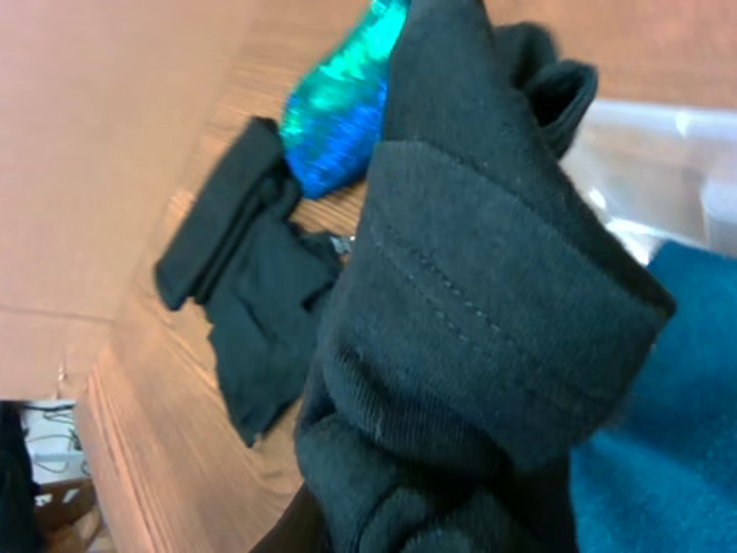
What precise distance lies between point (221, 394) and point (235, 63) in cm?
52.9

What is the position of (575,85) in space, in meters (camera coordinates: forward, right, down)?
(0.108, 0.046, -0.043)

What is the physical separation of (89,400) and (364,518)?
879 mm

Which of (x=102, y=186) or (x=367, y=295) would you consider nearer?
(x=367, y=295)

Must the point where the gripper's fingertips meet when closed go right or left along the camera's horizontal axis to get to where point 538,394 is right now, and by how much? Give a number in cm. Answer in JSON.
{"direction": "right", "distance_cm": 2.3}

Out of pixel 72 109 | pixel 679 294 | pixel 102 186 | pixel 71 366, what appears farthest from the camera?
pixel 71 366

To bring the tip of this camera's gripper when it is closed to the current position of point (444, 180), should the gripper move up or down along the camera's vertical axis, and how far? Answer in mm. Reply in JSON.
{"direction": "up", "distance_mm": 51}

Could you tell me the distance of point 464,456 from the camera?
8.3 centimetres

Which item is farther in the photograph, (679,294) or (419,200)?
(679,294)

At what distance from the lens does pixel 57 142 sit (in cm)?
71.3

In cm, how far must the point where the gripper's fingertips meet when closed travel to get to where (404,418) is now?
1.6

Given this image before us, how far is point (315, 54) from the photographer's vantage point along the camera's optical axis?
64.4 centimetres

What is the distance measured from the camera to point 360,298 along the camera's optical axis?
9.2 centimetres

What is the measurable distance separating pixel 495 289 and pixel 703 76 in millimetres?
336

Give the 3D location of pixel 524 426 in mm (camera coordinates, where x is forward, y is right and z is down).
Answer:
(83, 26, 25)

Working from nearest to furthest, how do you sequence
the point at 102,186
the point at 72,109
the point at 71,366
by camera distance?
the point at 72,109 → the point at 102,186 → the point at 71,366

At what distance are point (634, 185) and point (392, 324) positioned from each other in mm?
205

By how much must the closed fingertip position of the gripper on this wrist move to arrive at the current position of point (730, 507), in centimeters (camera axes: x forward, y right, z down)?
(9.9, 14.3, 6.0)

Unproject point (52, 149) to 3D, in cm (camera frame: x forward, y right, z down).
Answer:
(71.3, -43.7, -17.6)

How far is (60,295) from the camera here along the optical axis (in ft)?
2.605

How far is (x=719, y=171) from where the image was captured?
19.4cm

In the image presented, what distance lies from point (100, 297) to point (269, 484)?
509 mm

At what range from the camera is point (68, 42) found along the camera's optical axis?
2.215 feet

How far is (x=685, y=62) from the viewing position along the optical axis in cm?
32.4

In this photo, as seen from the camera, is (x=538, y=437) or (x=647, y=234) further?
(x=647, y=234)

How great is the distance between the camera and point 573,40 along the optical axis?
38.8 centimetres

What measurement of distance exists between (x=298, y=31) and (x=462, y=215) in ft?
2.284
